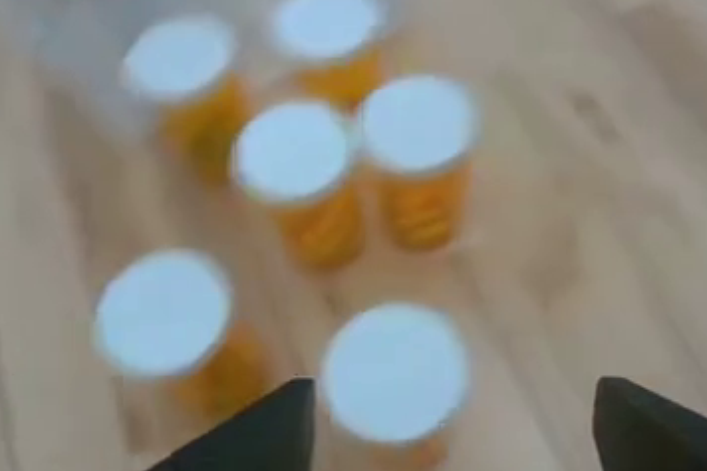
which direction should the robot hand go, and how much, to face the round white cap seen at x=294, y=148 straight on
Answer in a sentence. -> The offset is 5 cm left and 2 cm up.
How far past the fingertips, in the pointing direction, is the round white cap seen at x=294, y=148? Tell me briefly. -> Approximately 15 cm.
